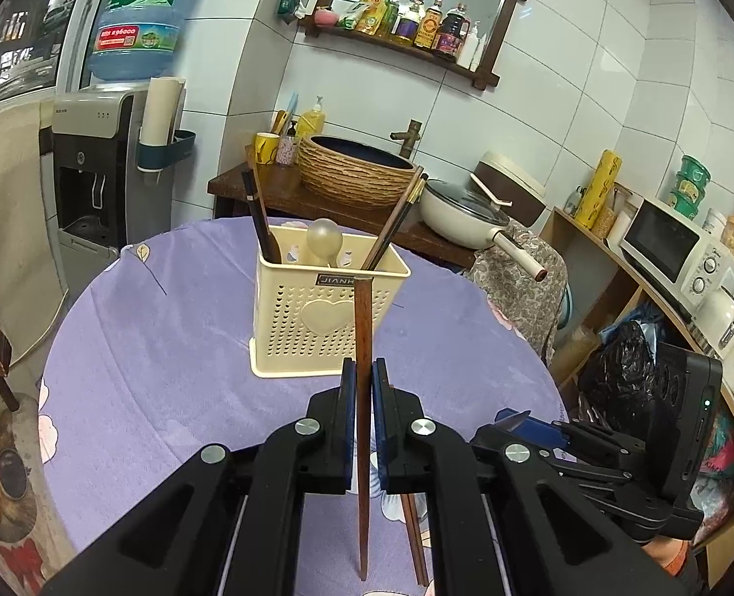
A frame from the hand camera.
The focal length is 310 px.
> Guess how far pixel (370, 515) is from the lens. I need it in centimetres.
23.6 cm.
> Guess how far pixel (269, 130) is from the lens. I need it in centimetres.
105.0 cm or so.
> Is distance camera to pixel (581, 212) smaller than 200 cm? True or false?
True.
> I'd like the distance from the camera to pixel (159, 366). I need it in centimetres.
Roughly 28.1 cm.
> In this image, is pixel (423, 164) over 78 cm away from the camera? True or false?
True.
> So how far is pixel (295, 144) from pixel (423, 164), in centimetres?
Estimated: 51.4 cm.
